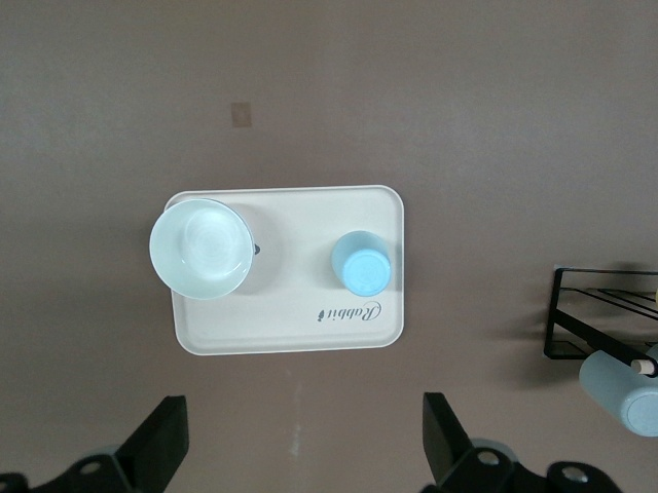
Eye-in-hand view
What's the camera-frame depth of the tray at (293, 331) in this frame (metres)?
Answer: 0.542 metres or so.
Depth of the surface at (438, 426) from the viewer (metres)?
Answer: Depth: 0.126 metres.
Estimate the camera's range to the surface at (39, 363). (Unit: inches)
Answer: Depth: 21.1 inches.
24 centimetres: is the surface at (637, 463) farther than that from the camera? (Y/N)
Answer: Y
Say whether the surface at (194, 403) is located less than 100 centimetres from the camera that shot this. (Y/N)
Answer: Y
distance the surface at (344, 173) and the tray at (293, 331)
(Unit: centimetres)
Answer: Roughly 22.2 centimetres in a straight line.
